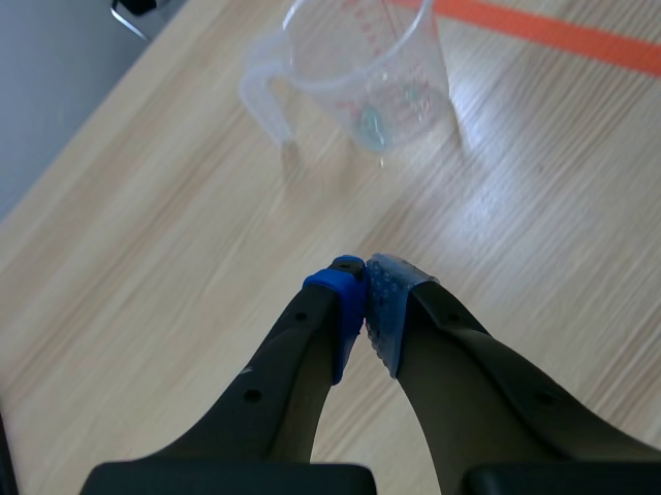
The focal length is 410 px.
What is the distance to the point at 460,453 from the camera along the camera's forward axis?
7.9cm

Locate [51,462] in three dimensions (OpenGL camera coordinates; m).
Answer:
(-0.218, -0.160, -0.309)

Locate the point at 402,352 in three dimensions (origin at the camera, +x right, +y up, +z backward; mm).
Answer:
(17, -25, -104)

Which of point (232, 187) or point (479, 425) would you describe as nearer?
point (479, 425)

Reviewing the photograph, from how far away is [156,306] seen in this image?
32.1 cm

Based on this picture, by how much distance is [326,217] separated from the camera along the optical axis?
11.16 inches

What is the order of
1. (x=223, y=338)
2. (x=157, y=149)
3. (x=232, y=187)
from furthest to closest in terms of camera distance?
(x=157, y=149), (x=232, y=187), (x=223, y=338)

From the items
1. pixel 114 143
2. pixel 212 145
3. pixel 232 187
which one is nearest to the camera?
pixel 232 187

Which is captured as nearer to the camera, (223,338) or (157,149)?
(223,338)

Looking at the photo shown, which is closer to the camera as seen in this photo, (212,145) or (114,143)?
(212,145)

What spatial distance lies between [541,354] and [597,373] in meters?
0.025

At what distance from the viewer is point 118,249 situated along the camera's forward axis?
0.366 metres

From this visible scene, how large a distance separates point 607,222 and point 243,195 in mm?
246

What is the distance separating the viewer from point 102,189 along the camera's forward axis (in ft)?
1.344

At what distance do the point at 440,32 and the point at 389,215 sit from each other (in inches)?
5.93

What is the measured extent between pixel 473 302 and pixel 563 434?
0.569ft

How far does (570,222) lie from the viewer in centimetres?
21.7

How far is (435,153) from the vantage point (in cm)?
26.6

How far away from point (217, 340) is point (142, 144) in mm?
239

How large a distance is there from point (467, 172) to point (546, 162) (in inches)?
1.75

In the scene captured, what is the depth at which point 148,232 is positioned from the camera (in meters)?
0.356

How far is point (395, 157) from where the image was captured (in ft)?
0.911

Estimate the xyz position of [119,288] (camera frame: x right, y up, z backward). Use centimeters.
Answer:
(-18.5, -2.9, -34.7)
